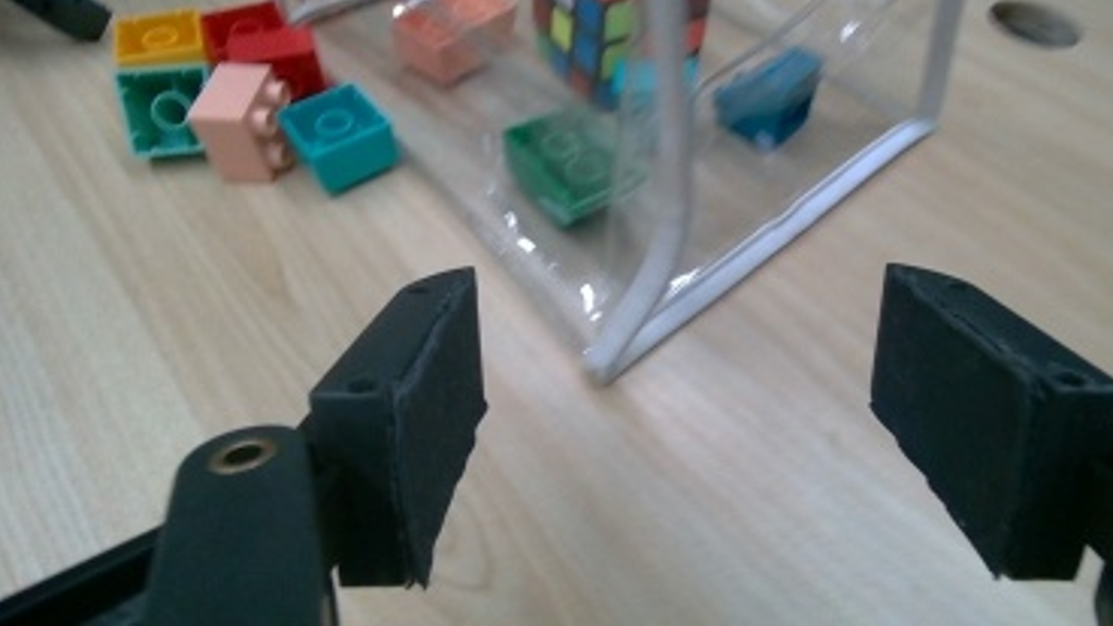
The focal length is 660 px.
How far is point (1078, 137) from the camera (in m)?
0.304
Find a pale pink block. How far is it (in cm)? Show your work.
Position in the image: (243, 98)
Opposite edges: (240, 65), (240, 179)
Apparent size = 179 - 65 = 114 px
True size ≈ 4.2 cm
Depth = focal length * true size / apparent size = 660 * 4.2 / 114 = 24.3 cm
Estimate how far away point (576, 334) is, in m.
0.219
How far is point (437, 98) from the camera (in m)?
0.290
